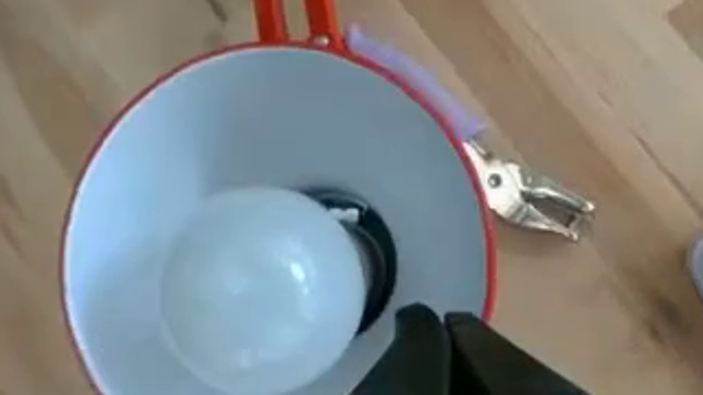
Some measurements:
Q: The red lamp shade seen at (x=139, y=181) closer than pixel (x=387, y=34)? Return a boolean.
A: True
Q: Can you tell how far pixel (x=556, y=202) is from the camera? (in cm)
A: 30.4 cm
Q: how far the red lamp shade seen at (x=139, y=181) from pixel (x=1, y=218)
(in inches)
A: 6.9 in
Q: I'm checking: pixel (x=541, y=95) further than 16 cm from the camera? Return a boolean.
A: True
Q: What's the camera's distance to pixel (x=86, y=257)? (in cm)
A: 20.9 cm
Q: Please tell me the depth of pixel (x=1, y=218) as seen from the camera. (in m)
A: 0.355 m
